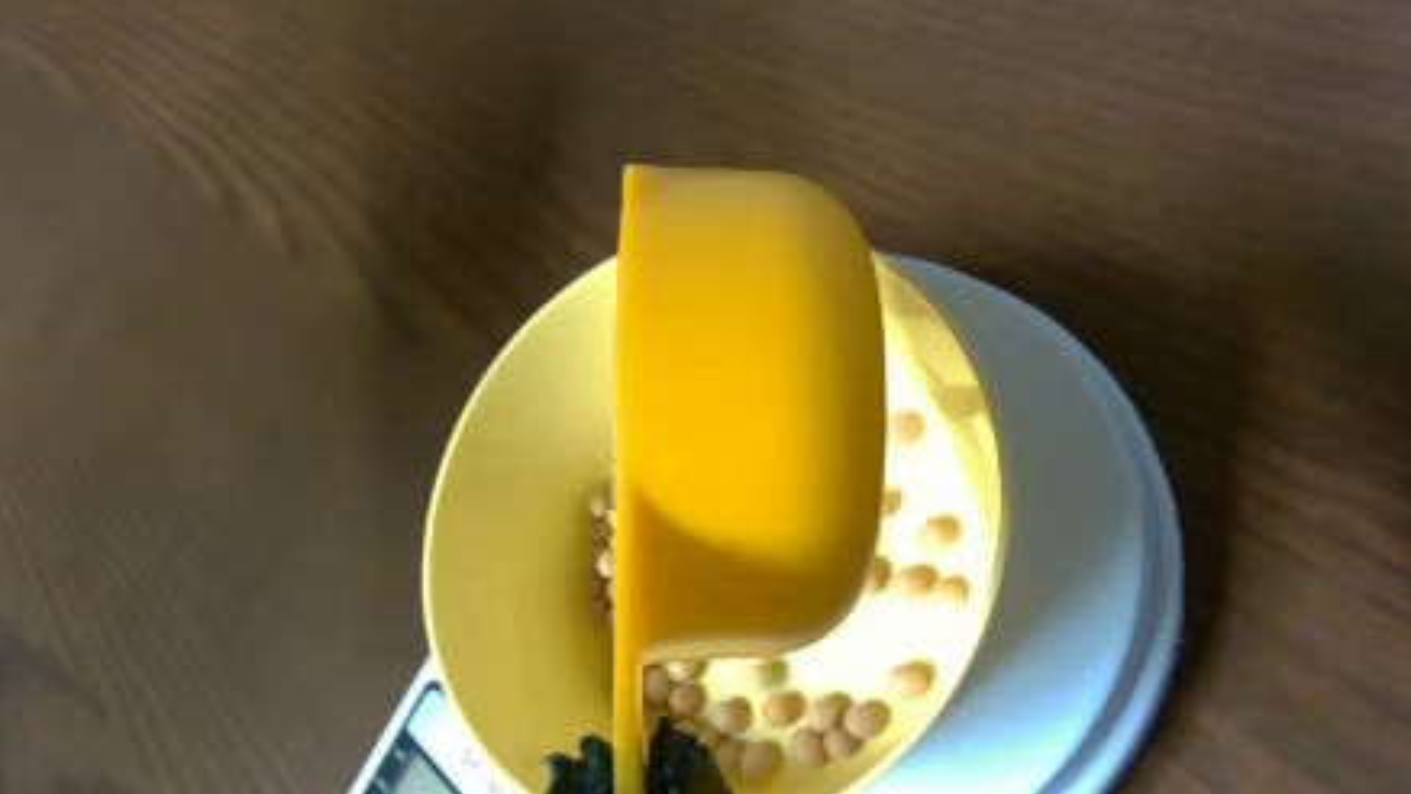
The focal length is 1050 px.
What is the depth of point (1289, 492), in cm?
22.0
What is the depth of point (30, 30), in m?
0.63
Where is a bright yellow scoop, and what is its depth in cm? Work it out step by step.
Position in the image: (750, 308)
Endpoints: (618, 484), (880, 487)
Size in the image = √((880 − 618)² + (487 − 484)²) = 262 px
True size ≈ 2.7 cm
Distance from the camera = focal length × true size ÷ size in the image = 1050 × 2.7 ÷ 262 = 10.8 cm
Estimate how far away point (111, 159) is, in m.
0.53
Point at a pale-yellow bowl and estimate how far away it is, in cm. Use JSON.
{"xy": [521, 634], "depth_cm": 22.7}
